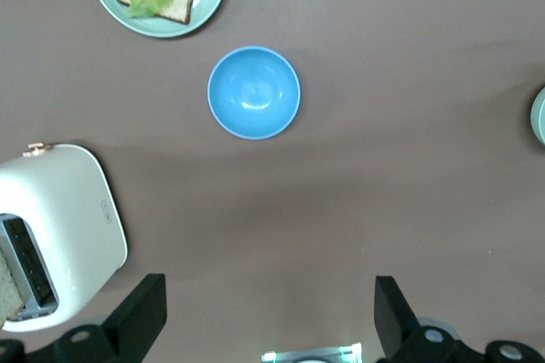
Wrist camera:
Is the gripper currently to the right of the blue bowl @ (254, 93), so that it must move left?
Yep
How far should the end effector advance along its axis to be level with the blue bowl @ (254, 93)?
That'd be 40.8 centimeters.
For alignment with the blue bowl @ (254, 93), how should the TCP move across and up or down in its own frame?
Shift 5.3 centimeters to the left and 11.5 centimeters up.
